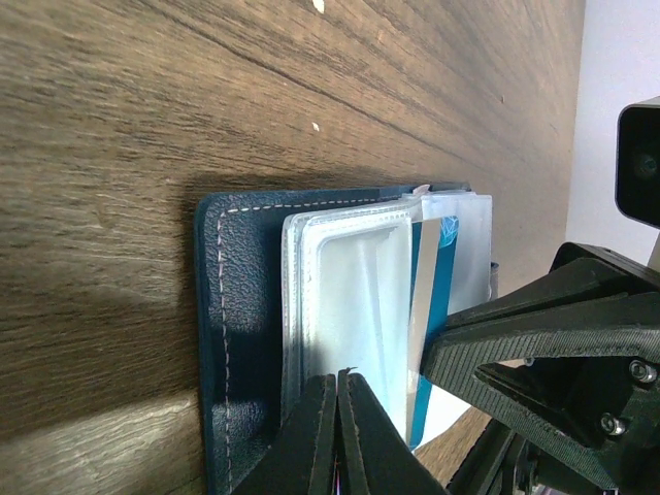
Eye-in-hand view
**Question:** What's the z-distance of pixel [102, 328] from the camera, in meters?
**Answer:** 0.064 m

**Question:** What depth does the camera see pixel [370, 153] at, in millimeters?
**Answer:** 126 mm

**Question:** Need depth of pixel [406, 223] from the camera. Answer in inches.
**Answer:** 4.3 in

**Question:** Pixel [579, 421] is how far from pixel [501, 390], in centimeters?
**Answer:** 3.5 cm

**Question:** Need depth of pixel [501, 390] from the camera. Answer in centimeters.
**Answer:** 12.7 cm

